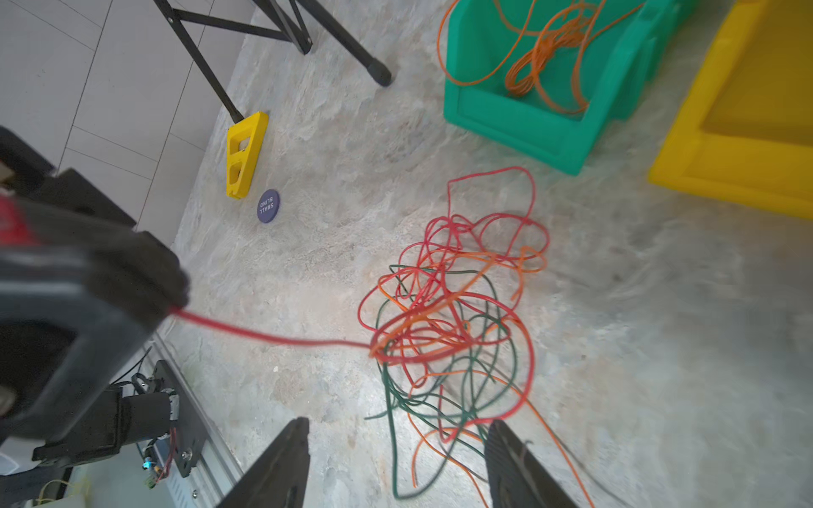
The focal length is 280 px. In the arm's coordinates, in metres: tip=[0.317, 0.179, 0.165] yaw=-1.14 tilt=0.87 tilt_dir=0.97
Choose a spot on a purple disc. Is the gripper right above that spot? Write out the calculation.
Purple disc: at (269, 202)
Where the gripper would land: (498, 385)
Offset right in the picture ≈ -0.311 m
Offset up in the picture ≈ 0.222 m
Picture right, in the arm's axes = (cos(yaw), sin(yaw)) = (cos(-1.14), sin(-1.14)) = (0.418, -0.909)
Picture up, in the arm's axes = (-sin(yaw), cos(yaw)) = (0.909, 0.418)
Move = offset right · picture right + offset up · picture up = -0.311 · (0.418, -0.909) + 0.222 · (0.909, 0.418) = (0.072, 0.375) m
Goal = tip + move = (0.317, 0.179) + (0.072, 0.375) = (0.389, 0.554) m
Length of the move = √(0.072² + 0.375²) = 0.382 m
Lined up (within 0.02 m)? 0.382 ≥ 0.02, so no
